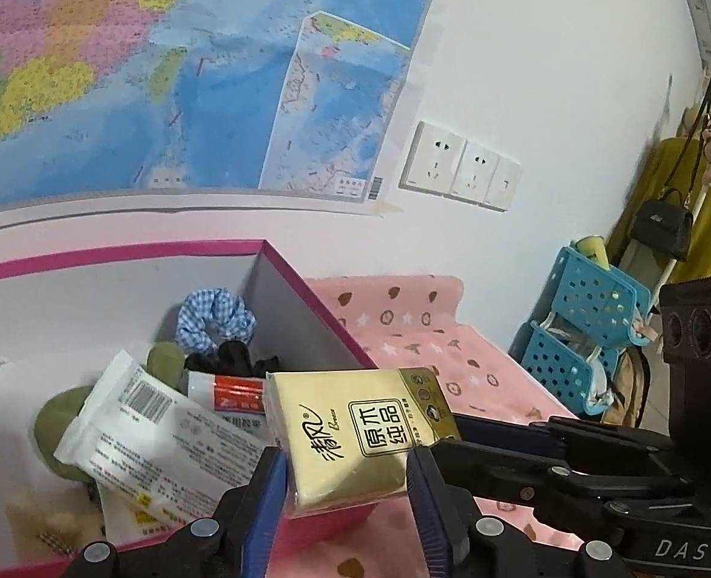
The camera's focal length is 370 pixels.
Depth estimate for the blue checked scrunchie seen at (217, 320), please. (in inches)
12.1 in
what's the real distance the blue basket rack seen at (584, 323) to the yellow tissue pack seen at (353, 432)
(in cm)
88.7 cm
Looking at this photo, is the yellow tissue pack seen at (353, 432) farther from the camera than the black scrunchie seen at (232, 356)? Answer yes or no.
no
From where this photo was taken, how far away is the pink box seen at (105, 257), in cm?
26.3 cm
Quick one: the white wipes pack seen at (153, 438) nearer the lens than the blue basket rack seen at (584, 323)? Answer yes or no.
yes
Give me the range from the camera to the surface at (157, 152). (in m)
0.275 m
